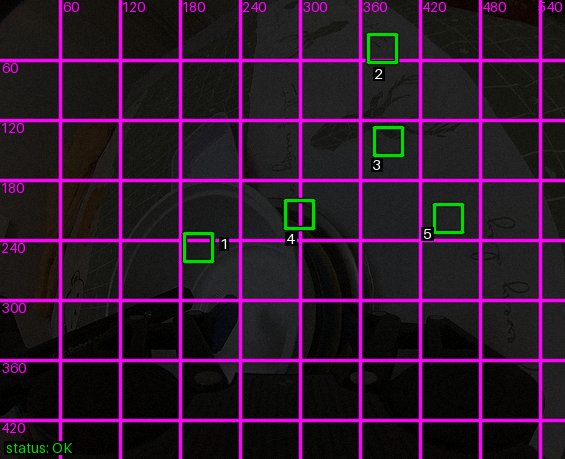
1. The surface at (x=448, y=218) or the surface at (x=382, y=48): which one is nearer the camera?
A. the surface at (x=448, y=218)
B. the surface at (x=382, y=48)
A
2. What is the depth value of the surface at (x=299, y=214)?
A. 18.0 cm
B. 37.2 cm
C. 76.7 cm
A
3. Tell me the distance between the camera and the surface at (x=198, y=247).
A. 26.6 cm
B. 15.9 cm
B
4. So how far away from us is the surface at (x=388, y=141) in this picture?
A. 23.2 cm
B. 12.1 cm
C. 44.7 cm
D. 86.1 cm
A
